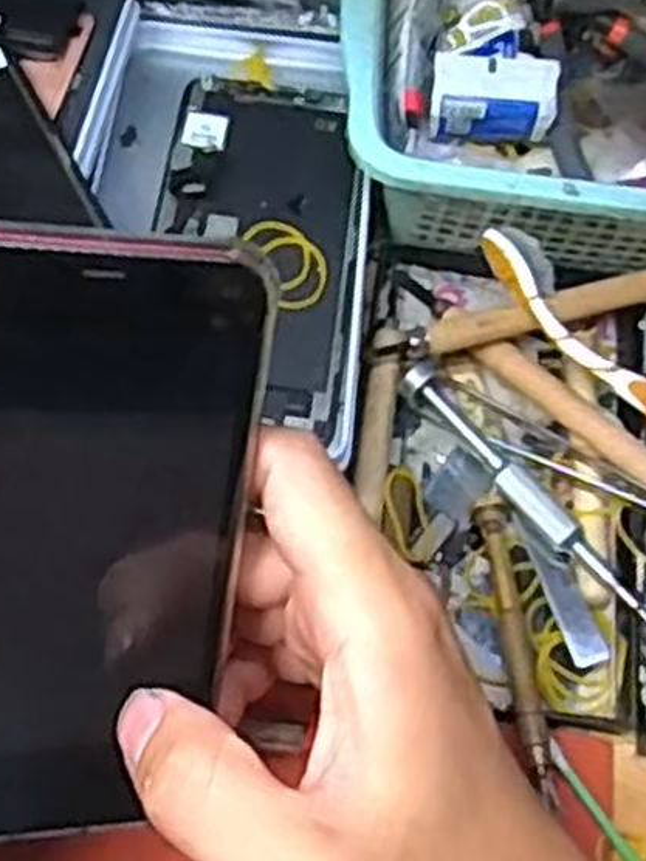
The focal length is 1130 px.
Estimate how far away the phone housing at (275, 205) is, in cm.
41.6
